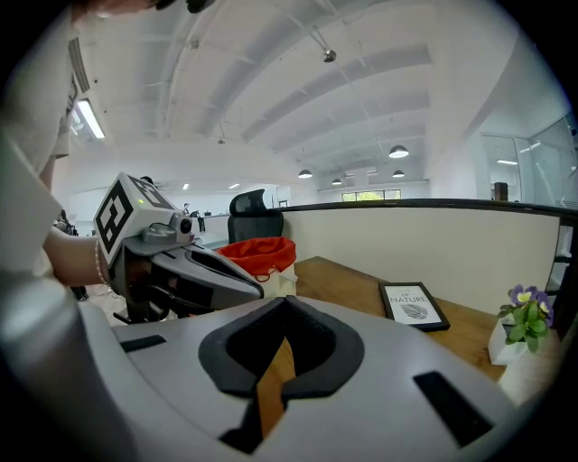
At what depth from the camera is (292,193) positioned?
225.69 inches

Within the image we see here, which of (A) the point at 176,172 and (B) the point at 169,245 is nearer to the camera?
(B) the point at 169,245

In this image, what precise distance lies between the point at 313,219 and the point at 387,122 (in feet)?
14.531

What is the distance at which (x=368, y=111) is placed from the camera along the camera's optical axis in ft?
8.399

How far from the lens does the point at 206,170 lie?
3.669 metres

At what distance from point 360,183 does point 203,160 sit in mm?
6103

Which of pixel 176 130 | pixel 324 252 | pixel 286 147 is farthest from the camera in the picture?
pixel 286 147

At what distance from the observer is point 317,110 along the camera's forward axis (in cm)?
290.0

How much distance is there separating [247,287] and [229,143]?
196.55 inches

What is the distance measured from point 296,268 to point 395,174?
624.0 cm

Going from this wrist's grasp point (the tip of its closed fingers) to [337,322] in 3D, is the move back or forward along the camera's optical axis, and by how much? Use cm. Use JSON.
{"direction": "back", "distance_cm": 4.5}

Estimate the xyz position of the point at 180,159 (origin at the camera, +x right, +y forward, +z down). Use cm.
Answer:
(-306.4, 307.3, -196.4)

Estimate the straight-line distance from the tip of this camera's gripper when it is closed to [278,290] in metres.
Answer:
0.173

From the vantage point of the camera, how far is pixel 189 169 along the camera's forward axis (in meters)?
3.333

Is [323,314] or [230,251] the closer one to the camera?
[323,314]

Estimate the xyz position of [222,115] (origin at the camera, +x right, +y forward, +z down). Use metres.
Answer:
(-1.589, 2.614, -2.756)

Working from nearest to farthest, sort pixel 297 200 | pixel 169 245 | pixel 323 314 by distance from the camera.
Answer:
pixel 323 314
pixel 169 245
pixel 297 200

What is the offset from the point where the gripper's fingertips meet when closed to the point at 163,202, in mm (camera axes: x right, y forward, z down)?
(-149, 30, -85)

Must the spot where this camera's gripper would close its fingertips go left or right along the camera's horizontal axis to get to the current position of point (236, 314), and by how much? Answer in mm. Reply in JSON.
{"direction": "left", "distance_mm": 23}

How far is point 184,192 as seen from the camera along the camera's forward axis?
3.830 metres

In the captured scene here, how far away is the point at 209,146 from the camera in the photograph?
3.499m

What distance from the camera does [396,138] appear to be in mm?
3292

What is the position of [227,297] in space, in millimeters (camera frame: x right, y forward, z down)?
(-52, 105, 60)

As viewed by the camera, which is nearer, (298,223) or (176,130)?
(298,223)

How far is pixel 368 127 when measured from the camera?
317.4 centimetres

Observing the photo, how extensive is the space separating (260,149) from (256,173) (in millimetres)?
942

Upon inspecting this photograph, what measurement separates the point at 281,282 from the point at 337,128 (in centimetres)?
480.7
